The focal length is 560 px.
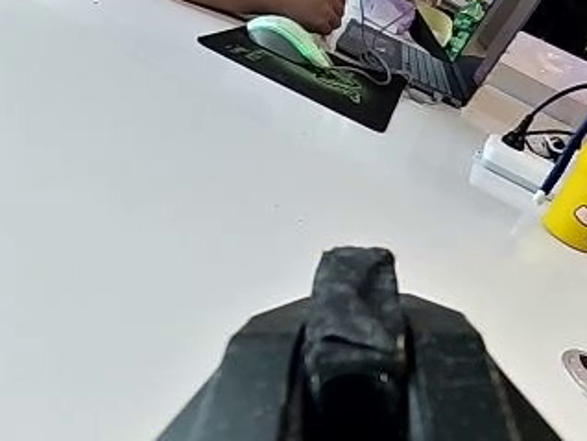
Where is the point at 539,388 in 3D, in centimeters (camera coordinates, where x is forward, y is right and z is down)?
(31.9, 14.9, 10.2)

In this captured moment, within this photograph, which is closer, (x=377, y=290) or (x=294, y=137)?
(x=377, y=290)

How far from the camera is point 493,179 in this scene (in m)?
0.672

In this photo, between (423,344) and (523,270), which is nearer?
(423,344)

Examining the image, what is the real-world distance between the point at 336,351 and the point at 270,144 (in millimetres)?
426

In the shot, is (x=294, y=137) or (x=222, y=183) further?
(x=294, y=137)

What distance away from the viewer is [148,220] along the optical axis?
32.3cm

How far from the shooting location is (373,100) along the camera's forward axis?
768 mm

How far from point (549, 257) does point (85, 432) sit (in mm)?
451

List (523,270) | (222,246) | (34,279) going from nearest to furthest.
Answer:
1. (34,279)
2. (222,246)
3. (523,270)

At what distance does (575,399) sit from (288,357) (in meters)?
0.316

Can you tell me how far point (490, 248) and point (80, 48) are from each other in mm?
387

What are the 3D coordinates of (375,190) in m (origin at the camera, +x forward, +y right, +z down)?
(0.491, 0.073, -0.026)

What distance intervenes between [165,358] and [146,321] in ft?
0.075

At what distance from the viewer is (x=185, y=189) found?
1.212 feet

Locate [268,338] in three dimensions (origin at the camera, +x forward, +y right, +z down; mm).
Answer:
(79, -4, 17)

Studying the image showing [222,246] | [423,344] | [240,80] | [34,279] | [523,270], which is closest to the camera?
[423,344]

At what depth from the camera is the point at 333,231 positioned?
0.394 m

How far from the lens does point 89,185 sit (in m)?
0.332

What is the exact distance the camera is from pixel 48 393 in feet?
0.675

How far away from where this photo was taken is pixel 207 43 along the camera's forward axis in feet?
2.231

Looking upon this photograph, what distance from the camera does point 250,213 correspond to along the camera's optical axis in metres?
0.374

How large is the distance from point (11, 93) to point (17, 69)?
1.64 inches
